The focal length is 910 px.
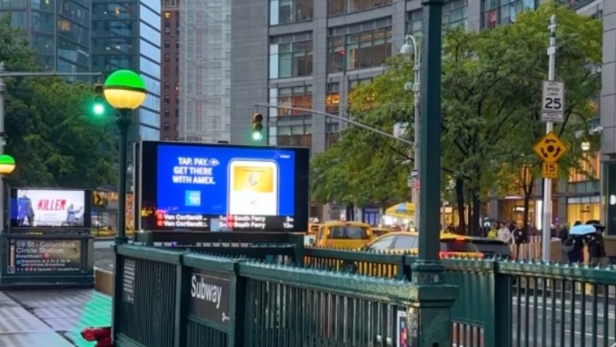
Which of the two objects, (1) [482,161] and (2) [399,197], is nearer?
(1) [482,161]

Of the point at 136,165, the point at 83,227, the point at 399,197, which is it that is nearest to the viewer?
the point at 136,165

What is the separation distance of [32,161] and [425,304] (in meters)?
44.5

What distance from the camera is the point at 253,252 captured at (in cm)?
1137

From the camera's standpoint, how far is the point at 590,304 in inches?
242

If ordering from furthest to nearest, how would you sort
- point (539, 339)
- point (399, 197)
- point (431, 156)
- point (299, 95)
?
1. point (299, 95)
2. point (399, 197)
3. point (539, 339)
4. point (431, 156)

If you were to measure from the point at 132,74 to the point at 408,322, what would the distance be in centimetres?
648

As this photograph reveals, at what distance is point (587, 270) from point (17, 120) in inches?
1670

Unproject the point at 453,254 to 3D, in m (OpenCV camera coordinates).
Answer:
(3.01, 1.68, 18.78)

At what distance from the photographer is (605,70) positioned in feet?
89.1

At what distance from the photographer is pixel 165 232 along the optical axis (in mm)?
10968

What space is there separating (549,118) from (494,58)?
10789 mm

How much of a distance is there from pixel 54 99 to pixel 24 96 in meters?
10.8

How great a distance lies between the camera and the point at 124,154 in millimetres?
10399

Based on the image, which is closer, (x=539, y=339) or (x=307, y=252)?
(x=539, y=339)

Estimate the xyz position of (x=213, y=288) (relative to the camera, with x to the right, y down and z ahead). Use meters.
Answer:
(-0.79, 0.95, 7.54)

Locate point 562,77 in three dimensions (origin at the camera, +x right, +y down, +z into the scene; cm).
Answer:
(898, -338, 3214)

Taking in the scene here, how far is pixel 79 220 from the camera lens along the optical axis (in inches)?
855

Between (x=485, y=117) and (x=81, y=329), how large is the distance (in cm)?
2245

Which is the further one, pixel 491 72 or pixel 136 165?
pixel 491 72

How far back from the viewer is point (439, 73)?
475 centimetres

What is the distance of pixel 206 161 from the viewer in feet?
36.1

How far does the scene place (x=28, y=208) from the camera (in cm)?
2136
